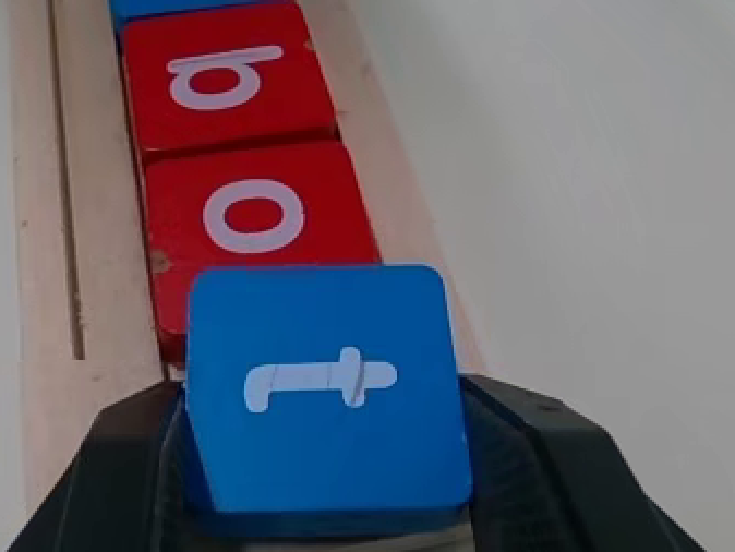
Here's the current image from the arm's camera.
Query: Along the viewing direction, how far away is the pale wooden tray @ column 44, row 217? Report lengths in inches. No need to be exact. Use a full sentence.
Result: The pale wooden tray @ column 44, row 217 is at a depth of 5 inches.
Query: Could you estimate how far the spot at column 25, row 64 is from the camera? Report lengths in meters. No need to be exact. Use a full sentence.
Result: The spot at column 25, row 64 sits 0.14 meters from the camera.
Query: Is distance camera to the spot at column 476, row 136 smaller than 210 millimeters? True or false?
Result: True.
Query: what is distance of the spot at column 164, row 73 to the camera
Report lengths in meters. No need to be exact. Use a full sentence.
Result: The spot at column 164, row 73 has a depth from the camera of 0.13 meters.
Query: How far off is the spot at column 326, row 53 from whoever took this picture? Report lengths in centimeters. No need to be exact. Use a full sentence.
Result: The camera is separated from the spot at column 326, row 53 by 16 centimeters.
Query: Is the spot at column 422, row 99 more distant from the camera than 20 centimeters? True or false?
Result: False.
